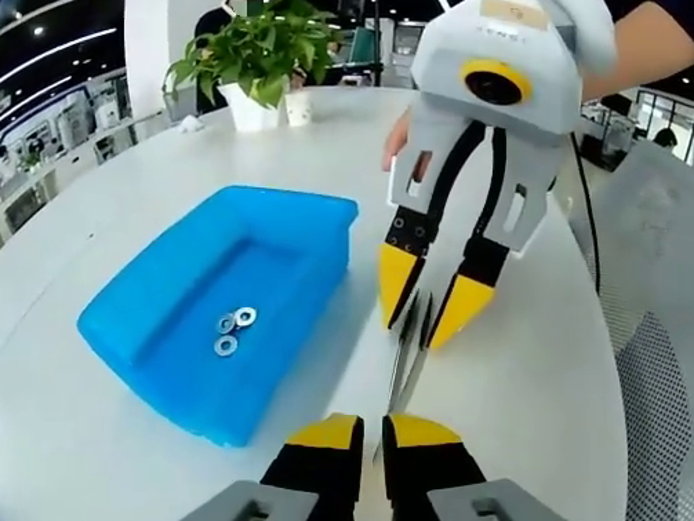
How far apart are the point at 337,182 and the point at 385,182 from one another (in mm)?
59

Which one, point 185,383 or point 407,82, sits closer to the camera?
point 185,383

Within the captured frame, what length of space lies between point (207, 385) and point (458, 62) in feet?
0.639

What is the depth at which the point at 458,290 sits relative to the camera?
5.47 inches

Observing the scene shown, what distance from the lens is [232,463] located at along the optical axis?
10.9 centimetres

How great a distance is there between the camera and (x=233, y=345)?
16.1cm

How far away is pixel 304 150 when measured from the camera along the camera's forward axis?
1.495 ft

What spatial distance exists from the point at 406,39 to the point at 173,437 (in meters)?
6.512

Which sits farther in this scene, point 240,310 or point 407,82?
point 407,82

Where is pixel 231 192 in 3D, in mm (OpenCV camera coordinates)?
(-96, -58, 224)

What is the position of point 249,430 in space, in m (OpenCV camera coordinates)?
(-0.050, 0.081, 0.118)

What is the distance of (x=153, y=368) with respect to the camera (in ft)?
0.481

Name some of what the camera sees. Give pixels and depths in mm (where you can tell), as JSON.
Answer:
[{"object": "container", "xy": [200, 393]}, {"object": "tweezers", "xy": [398, 368], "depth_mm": 152}]

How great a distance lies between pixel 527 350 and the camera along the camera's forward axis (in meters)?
0.154

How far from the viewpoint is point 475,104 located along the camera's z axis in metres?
0.114

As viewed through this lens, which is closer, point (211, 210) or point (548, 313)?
point (548, 313)

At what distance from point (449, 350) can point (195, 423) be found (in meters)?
0.140

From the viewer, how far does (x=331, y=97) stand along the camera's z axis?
1.080 meters
